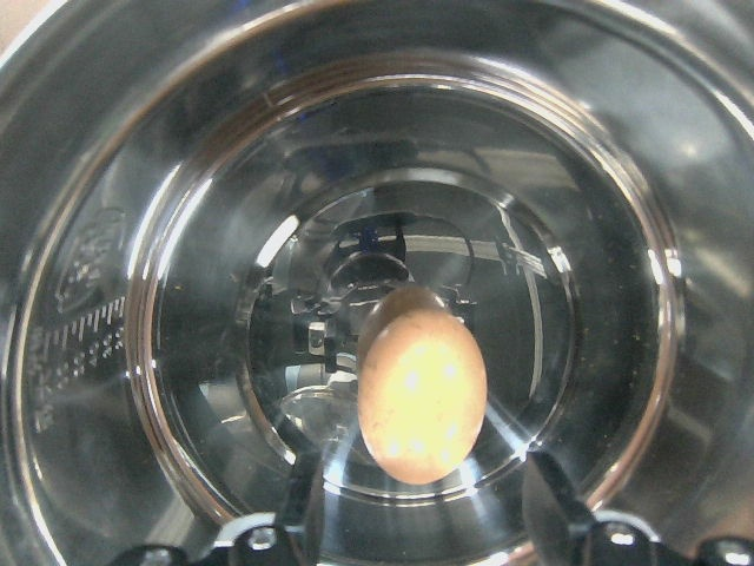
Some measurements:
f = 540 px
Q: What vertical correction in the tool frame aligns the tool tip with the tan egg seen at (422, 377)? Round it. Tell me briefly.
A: 3 cm up in the wrist view.
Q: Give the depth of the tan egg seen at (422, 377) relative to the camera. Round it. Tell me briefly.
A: The tan egg seen at (422, 377) sits about 15 cm away.
